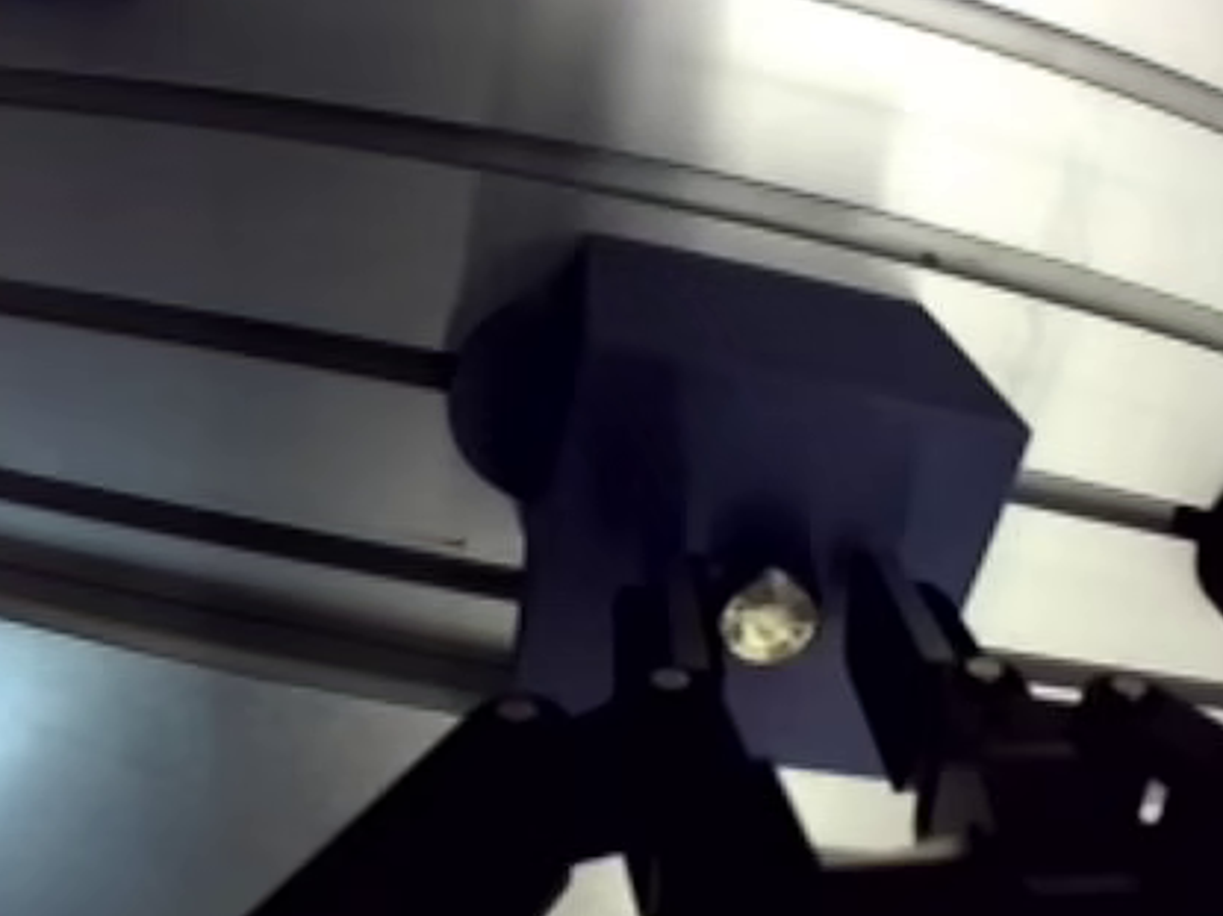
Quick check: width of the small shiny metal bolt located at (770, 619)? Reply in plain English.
About 1.6 cm, judging by the image.
